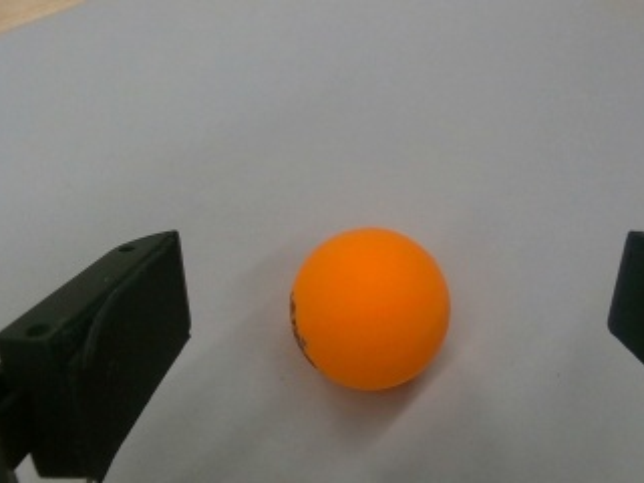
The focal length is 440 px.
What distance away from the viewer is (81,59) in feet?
0.609

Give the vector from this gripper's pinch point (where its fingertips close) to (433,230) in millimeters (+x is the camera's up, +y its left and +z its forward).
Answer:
(6, -21, 39)

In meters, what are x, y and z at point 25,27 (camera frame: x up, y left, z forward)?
(0.091, 0.126, 0.194)

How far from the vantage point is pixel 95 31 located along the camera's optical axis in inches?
7.64

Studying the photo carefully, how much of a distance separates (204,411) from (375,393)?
4.7 centimetres

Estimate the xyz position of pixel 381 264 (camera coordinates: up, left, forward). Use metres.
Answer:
(-0.006, -0.014, 0.104)

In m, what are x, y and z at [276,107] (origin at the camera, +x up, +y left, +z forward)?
(0.053, 0.018, 0.175)

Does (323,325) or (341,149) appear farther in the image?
(341,149)

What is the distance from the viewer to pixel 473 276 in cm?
14.1

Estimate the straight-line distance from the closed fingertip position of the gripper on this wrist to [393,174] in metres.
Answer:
0.058

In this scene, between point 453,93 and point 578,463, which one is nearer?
point 578,463

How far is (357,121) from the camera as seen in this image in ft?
0.567

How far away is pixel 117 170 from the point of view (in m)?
0.159

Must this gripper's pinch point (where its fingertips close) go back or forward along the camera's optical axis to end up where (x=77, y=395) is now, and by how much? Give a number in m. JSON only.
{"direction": "back", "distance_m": 0.049}

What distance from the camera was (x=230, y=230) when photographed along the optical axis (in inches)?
5.83

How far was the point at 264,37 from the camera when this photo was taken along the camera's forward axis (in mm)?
196

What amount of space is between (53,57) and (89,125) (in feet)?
0.142

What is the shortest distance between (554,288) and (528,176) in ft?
0.153

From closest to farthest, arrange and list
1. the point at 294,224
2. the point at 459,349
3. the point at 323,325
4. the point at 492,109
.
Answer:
the point at 323,325 < the point at 459,349 < the point at 294,224 < the point at 492,109

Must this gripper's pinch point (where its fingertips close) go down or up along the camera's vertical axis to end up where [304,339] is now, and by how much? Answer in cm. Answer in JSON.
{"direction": "down", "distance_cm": 2.1}

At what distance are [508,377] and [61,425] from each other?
112 mm

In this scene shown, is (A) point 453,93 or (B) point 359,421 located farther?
(A) point 453,93

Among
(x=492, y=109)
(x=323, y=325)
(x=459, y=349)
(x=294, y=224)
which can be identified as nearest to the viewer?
(x=323, y=325)

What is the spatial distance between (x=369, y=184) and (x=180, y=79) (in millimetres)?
90

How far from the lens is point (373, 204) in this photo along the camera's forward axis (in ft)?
0.506

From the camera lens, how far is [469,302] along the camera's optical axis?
13.7 cm

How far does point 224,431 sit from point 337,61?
0.496 feet
